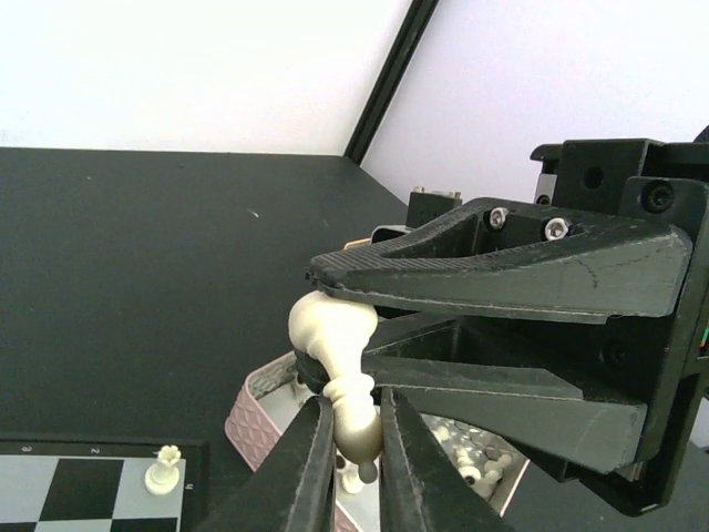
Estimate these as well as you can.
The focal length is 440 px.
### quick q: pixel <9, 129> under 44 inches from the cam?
Yes

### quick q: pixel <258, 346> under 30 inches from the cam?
Yes

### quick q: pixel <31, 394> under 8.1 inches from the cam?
No

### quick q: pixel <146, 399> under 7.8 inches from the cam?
No

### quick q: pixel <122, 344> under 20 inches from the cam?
Yes

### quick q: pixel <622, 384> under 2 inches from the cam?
No

